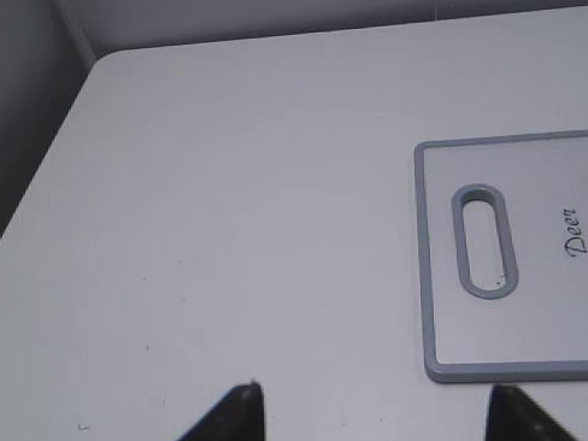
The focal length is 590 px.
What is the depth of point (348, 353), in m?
0.391
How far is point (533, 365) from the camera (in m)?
0.364
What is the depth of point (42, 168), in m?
0.561
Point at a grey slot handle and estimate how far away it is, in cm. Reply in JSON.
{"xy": [470, 193], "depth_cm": 46.6}
